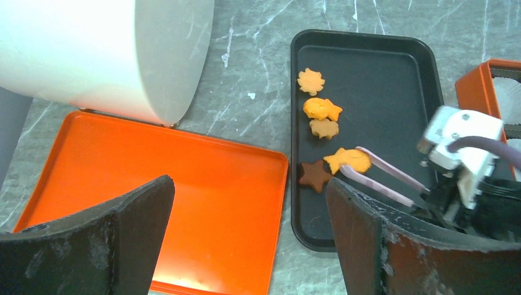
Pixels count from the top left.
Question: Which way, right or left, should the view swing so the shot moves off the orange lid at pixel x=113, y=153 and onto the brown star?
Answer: right

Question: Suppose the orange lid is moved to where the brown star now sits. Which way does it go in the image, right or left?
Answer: right

